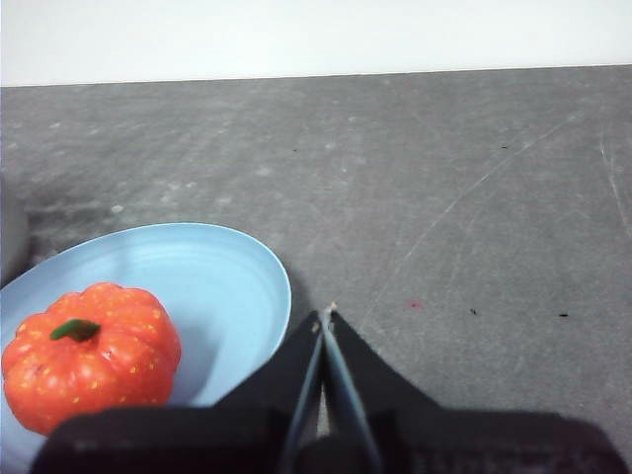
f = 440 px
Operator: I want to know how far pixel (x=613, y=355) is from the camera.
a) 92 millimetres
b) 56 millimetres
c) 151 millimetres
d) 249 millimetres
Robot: d)
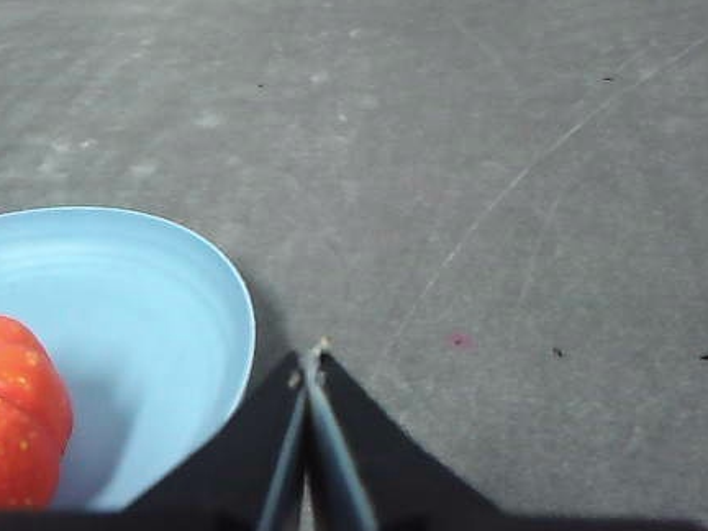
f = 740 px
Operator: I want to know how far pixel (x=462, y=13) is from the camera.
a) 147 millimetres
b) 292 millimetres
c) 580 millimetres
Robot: c)
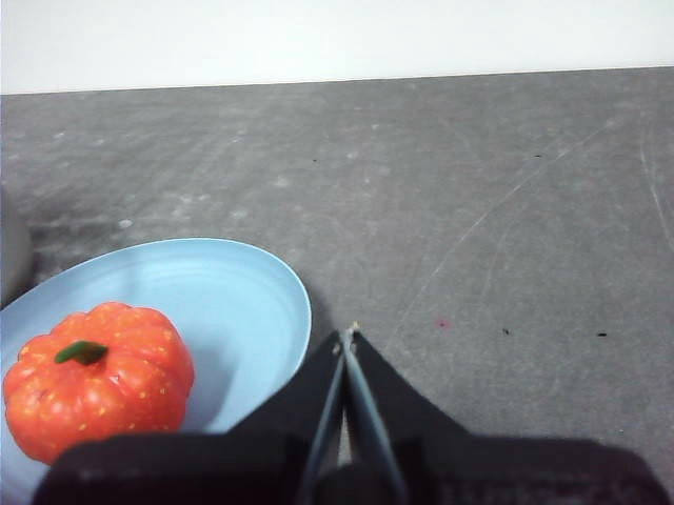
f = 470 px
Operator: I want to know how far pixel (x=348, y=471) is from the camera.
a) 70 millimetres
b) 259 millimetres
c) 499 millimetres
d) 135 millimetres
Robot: a)
